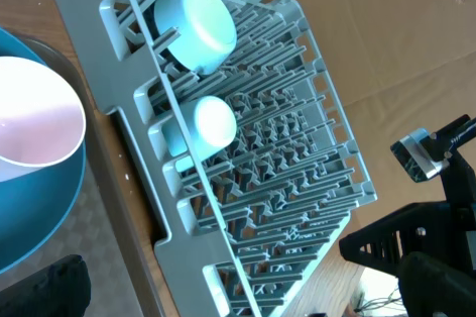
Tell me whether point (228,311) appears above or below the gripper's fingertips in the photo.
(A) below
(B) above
(A)
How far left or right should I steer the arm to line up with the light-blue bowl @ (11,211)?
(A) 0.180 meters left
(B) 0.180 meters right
(A)
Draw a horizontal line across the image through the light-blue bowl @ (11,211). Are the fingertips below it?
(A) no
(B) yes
(B)
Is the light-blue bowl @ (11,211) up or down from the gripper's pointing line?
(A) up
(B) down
(B)
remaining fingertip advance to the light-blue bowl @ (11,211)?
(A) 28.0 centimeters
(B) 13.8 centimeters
(B)
